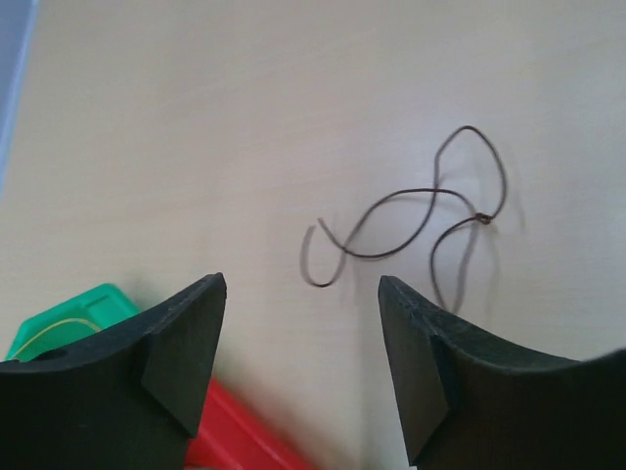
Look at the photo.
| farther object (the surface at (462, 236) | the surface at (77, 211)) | The surface at (77, 211). |
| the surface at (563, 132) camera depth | 0.206 m. |
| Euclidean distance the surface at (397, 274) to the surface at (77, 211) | 0.360 m. |
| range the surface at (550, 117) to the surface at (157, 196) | 0.312 m. |
